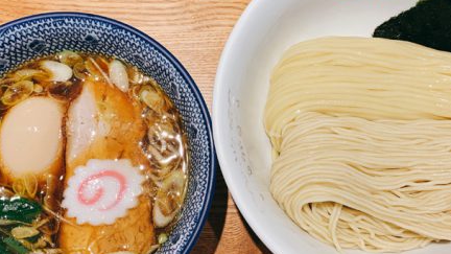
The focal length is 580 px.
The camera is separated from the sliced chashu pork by 34.5 cm.
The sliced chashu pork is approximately 4.8 cm in width.
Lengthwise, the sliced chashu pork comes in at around 10.1 cm.
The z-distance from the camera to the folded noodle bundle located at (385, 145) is 32.2 cm.
